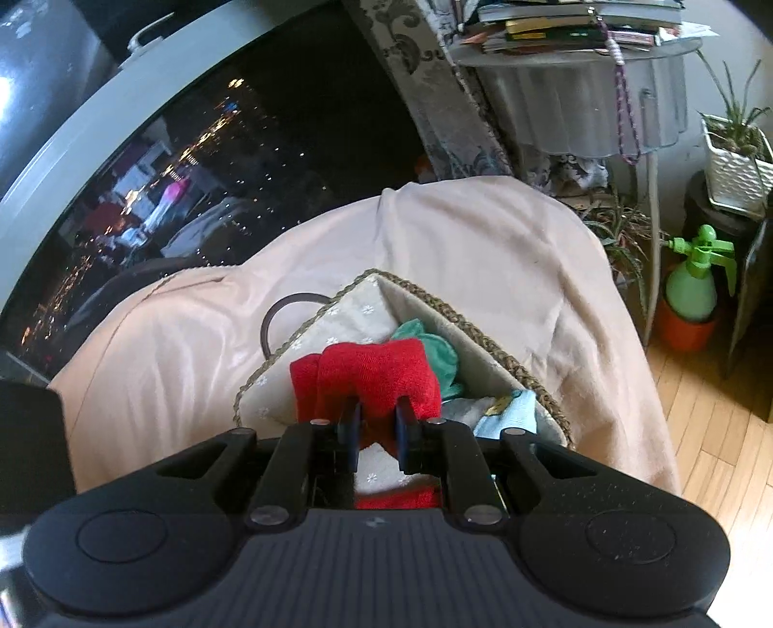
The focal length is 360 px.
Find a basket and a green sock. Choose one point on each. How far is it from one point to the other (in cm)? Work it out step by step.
Basket: at (464, 324), depth ≈ 24.2 cm
Green sock: at (435, 343), depth ≈ 25.0 cm
Gap across the image ≈ 2.3 cm
Depth gap = 25.0 − 24.2 = 0.8 cm
Straight-line distance = √(gap across the image² + depth gap²) = √(2.3² + 0.8²) = 2.4 cm
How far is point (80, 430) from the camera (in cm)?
38.6
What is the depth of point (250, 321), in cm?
54.1
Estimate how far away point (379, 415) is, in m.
0.132
